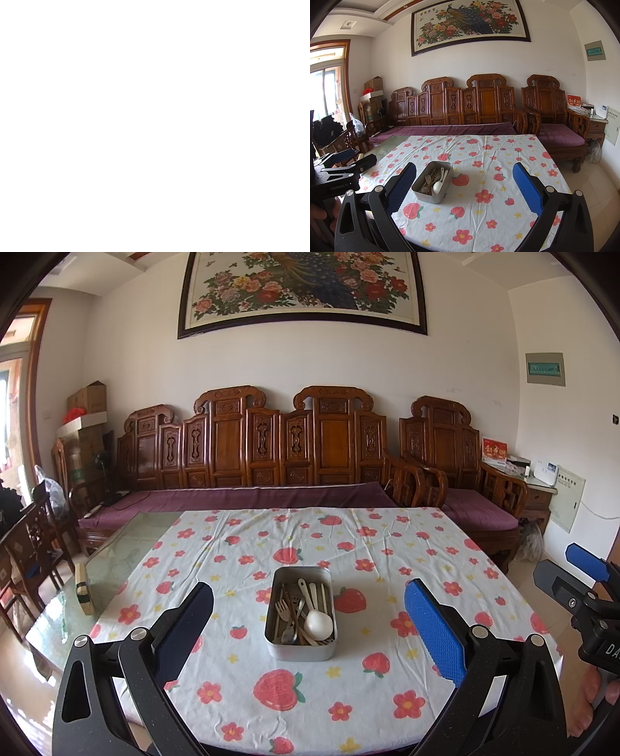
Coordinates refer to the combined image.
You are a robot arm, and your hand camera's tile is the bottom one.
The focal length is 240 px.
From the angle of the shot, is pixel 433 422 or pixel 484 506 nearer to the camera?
pixel 484 506

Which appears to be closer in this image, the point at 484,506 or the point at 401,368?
the point at 484,506

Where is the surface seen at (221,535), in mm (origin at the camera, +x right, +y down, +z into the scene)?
(-289, 64, 743)

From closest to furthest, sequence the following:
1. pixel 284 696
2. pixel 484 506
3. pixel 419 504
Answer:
pixel 284 696 < pixel 419 504 < pixel 484 506

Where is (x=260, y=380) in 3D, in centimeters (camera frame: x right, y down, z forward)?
(-33.1, -90.5, 138.8)

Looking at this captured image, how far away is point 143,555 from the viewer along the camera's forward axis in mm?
623

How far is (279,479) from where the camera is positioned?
5.013 feet

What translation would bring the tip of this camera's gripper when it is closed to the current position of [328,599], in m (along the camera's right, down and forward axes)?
(0.043, 0.148, 0.367)

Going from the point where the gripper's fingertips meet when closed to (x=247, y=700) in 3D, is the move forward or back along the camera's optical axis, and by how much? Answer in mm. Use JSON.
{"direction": "forward", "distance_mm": 153}

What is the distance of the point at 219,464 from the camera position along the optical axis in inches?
59.25

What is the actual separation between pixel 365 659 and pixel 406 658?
77 millimetres

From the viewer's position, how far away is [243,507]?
121.5 cm

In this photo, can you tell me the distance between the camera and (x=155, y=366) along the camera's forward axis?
4.198 ft

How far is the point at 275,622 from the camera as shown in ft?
1.417

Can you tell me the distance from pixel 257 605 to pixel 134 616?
0.997 feet

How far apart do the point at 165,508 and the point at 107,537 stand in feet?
1.466

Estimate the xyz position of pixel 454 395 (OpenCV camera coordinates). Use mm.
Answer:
(1092, -907, 1379)

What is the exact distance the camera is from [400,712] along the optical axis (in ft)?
0.839

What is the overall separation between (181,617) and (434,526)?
872 mm

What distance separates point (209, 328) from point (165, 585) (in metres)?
1.673

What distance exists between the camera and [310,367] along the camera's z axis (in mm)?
1358

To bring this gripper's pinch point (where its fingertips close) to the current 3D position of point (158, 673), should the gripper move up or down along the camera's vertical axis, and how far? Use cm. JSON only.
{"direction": "down", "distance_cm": 1.8}

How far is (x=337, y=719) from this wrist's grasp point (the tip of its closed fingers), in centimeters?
30.0

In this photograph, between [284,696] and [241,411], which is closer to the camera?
[284,696]

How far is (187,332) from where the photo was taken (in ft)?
3.861

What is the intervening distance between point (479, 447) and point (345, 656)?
72.00 inches

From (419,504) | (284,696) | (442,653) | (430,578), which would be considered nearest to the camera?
(442,653)
